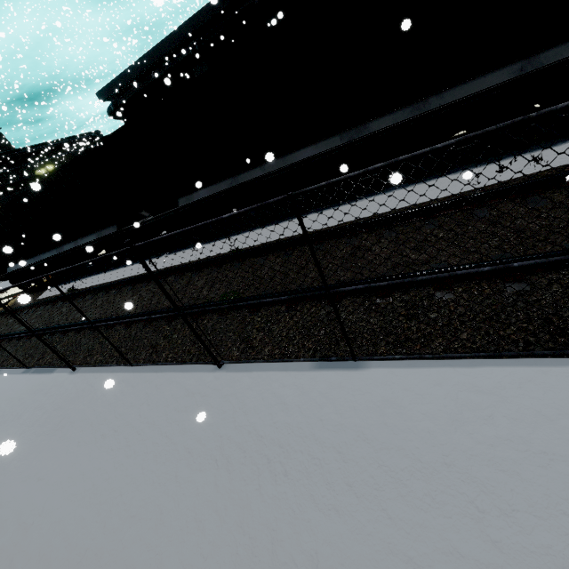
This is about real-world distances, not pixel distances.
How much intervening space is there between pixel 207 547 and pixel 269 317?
279 centimetres

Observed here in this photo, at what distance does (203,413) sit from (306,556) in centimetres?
162

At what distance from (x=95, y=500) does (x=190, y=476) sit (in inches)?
55.5

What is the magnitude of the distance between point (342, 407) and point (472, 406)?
117 centimetres

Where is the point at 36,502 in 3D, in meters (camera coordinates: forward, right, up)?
(4.02, -3.51, -3.09)

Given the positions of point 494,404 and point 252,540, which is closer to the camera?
point 494,404

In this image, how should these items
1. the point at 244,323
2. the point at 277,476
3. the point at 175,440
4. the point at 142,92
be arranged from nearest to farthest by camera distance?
the point at 277,476
the point at 175,440
the point at 244,323
the point at 142,92

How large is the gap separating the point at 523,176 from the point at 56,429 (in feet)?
32.4

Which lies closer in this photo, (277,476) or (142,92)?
(277,476)

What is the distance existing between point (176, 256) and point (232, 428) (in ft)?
25.5

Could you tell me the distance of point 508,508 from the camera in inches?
76.7

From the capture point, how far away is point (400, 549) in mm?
2086

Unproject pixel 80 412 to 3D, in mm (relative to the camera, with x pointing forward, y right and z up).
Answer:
(5301, -3802, -2377)

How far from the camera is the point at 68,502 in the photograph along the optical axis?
3.79m

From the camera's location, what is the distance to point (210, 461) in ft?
11.4

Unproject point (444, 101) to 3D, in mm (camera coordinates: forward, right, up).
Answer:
(5695, 3213, 3657)

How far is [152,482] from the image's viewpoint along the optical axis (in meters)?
3.56

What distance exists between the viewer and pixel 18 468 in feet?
15.6

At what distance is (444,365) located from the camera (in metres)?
2.92

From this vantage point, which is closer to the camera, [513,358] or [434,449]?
[434,449]

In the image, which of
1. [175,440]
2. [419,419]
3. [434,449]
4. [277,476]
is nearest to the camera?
[434,449]

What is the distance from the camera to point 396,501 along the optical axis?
7.32 feet

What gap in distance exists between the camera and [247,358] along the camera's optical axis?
4.20 m
